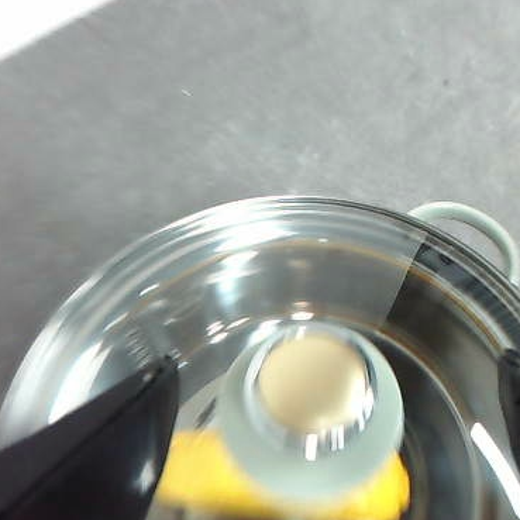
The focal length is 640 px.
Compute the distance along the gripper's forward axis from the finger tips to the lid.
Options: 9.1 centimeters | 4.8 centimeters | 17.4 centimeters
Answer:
9.1 centimeters
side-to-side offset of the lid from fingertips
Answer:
Left: 0.2 centimeters.
